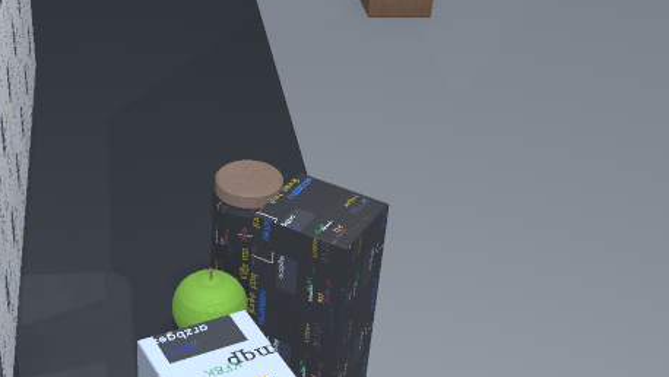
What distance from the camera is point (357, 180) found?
2310 mm

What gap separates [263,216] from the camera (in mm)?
726

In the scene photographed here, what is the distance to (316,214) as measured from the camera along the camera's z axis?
2.407 feet

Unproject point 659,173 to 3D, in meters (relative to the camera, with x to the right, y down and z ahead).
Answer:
(0.724, -0.034, 2.441)

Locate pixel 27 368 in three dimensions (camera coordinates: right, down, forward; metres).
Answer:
(-0.246, 0.144, 0.872)

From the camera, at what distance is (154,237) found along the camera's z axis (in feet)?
3.45

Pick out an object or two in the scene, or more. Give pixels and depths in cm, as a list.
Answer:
- box [319,301]: 73.6 cm

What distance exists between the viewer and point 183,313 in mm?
902

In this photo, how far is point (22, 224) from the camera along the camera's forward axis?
2.729 ft

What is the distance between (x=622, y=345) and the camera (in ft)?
6.31

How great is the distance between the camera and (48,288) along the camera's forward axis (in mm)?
959
